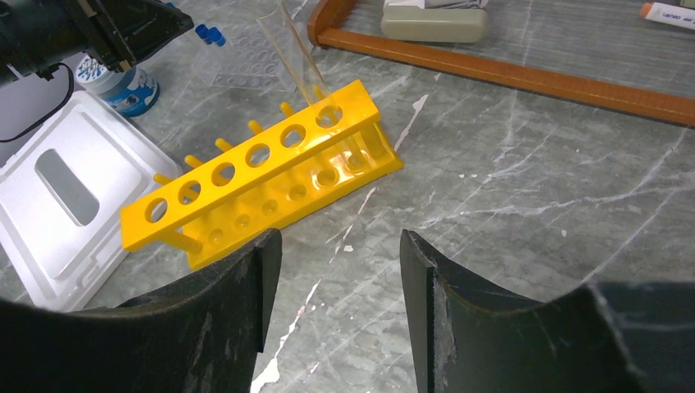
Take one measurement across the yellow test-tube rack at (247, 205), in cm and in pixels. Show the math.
Real size ≈ 22.6 cm
Opposite edges: (124, 246), (379, 116)
Size in the image = √((379 - 124)² + (246 - 116)²) = 286 px
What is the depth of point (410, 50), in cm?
36.2
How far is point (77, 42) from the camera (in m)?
0.292
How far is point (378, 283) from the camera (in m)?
0.305
